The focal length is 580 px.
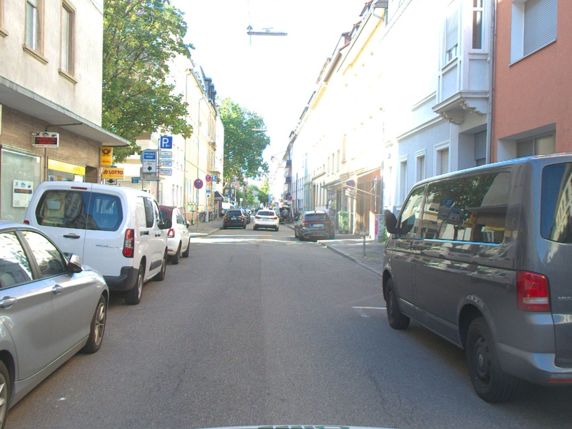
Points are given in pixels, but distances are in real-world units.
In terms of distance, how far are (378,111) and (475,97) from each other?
46.7ft

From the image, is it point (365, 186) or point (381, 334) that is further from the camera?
point (365, 186)

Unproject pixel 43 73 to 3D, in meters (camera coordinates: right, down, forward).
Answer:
(-6.62, -3.66, 15.57)

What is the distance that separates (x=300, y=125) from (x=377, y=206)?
158 ft

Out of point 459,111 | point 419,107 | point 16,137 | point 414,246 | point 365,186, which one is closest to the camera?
point 414,246

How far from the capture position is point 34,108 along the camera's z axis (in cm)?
1372

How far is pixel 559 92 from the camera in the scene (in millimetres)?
11239

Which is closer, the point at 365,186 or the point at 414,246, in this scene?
the point at 414,246

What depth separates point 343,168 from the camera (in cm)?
3903

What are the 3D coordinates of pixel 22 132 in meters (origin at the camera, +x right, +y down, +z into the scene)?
(-6.57, -1.96, 14.24)

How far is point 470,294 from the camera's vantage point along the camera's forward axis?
5134mm

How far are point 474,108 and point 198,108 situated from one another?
41.9 metres

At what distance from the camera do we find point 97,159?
68.6 feet

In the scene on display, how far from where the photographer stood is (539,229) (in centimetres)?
414

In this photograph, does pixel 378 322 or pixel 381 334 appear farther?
pixel 378 322

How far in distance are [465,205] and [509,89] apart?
30.0 ft

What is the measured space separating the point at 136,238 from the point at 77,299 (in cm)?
357

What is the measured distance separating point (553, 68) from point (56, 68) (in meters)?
13.1

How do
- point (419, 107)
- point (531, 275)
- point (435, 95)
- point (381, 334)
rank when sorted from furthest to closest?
point (419, 107)
point (435, 95)
point (381, 334)
point (531, 275)

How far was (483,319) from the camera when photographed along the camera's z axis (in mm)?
4969

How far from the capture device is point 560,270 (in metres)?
4.11

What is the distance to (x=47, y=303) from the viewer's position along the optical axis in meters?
4.29

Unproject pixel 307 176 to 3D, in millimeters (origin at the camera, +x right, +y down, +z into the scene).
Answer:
(2487, -4152, 65568)
